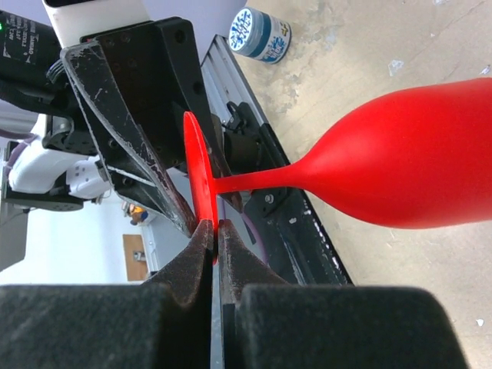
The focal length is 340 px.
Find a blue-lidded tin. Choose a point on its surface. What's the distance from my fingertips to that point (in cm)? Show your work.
Where the fingertips would meet: pixel (216, 224), depth ≈ 15.0 cm
Blue-lidded tin: pixel (260, 34), depth ≈ 46.5 cm
Forward = object depth - fingertip depth = 46.5 - 15.0 = 31.5 cm
Right of the fingertips ≈ 5.8 cm
Down from the fingertips ≈ -23.3 cm
Total distance = √(forward² + right² + down²) = √(31.5² + 5.8² + (-23.3)²) = 39.6 cm
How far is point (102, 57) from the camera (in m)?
0.186
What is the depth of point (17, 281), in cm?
231.7
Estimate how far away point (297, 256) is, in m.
0.452
